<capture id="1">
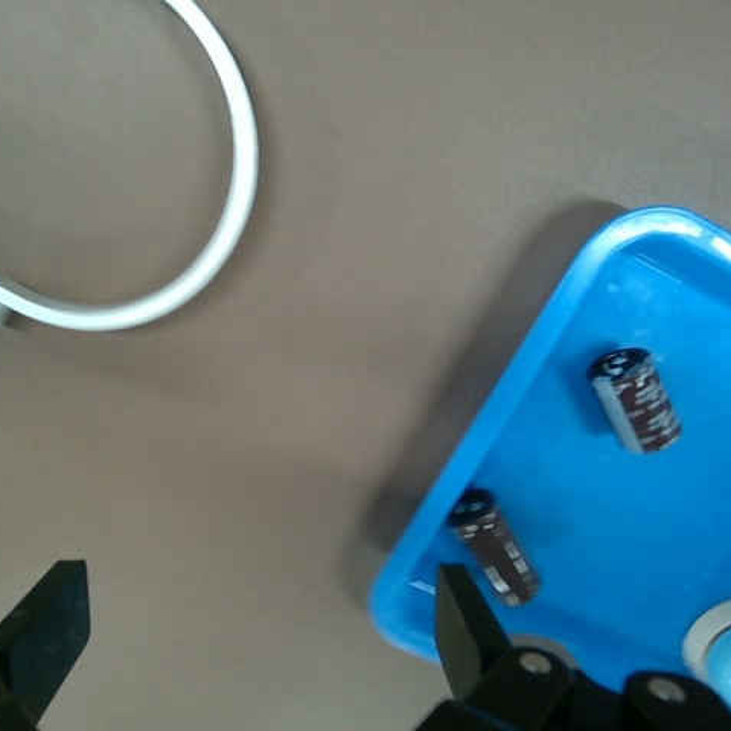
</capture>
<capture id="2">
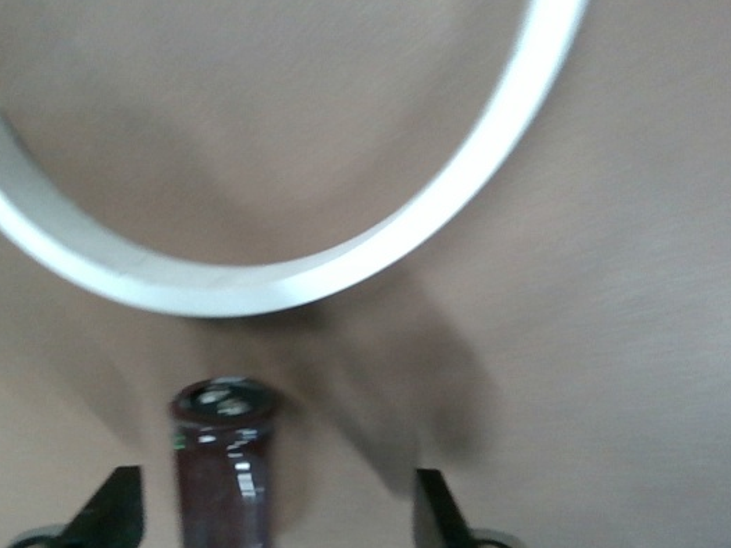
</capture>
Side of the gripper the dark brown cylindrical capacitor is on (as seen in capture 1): right
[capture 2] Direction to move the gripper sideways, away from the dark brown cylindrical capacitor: right.
